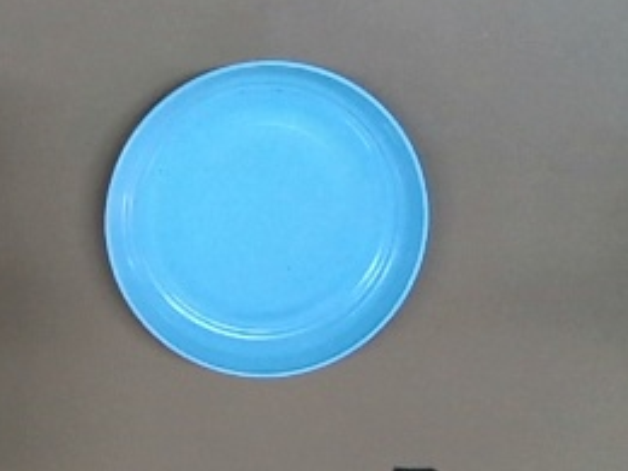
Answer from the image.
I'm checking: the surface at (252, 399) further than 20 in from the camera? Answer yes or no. Yes
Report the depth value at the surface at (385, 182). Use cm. 59.5 cm
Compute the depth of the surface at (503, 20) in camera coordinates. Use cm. 59.7 cm
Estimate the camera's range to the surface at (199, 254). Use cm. 59.0 cm
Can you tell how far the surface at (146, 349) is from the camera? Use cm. 60.7 cm
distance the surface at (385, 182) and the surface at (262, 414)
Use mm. 174 mm
